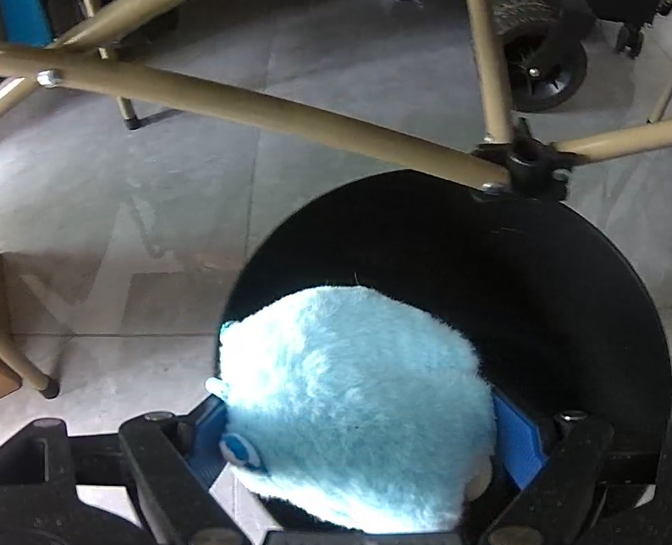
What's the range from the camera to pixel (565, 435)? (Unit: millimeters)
The camera is 93 millimeters from pixel (565, 435).

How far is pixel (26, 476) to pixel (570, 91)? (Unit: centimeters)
It comes to 77.7 centimeters.

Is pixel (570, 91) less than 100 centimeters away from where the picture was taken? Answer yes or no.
Yes

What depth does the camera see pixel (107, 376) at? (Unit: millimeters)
508 millimeters.

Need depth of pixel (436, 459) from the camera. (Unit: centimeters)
Looks like 11.4 centimeters.

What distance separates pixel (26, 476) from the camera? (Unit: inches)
It's 3.1 inches away.

